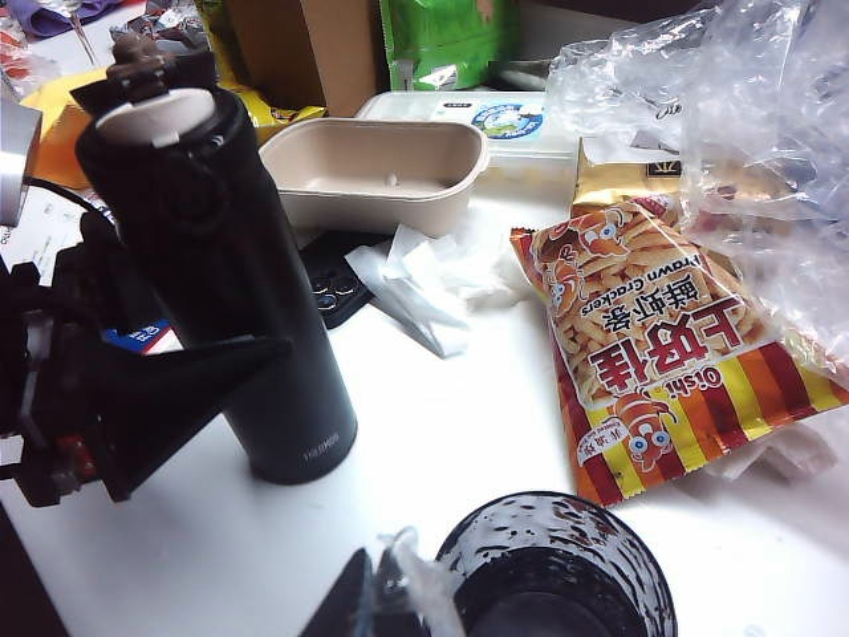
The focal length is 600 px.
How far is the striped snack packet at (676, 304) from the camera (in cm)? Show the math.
Actual size ≈ 14.4 cm
Endpoints: (648, 197), (717, 456)
Size in the image = √((717 − 648)² + (456 − 197)²) = 268 px
Depth = focal length × actual size / size in the image = 600 × 14.4 / 268 = 32.2 cm
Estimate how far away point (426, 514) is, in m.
0.318
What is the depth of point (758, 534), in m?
0.292
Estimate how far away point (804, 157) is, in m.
0.300
